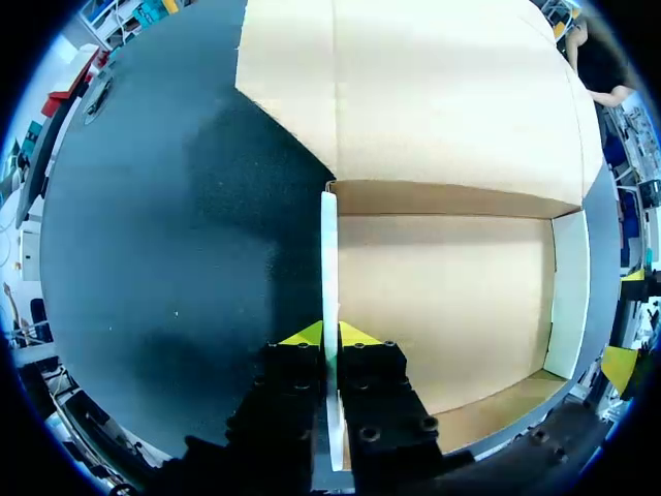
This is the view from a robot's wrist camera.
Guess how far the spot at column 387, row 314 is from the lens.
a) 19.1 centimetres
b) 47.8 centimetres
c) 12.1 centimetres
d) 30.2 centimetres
c)
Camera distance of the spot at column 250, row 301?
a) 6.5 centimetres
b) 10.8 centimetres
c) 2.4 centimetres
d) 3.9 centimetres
b)
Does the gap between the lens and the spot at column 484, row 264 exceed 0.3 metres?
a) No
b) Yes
a)
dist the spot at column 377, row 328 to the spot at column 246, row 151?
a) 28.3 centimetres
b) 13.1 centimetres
b)
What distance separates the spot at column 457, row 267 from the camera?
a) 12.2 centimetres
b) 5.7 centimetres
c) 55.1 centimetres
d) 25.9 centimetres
a)
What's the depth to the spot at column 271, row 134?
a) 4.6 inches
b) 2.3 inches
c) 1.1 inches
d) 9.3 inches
a)
